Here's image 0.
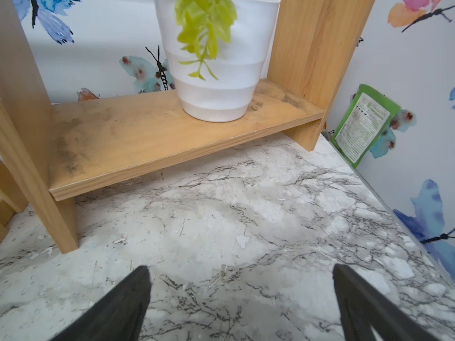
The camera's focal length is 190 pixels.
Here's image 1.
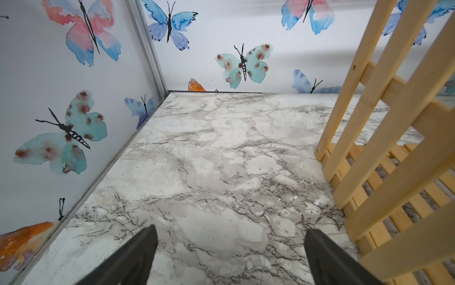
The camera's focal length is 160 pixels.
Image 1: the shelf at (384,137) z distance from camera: 14.3 centimeters.
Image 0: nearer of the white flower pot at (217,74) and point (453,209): The white flower pot at (217,74).
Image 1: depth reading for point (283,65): 42.4 centimeters.
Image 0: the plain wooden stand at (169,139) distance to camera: 20.8 centimeters.
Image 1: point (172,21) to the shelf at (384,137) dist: 47.6 centimeters.
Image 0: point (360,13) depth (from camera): 22.1 centimeters.
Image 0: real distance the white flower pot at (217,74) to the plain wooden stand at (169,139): 8.0 centimeters.
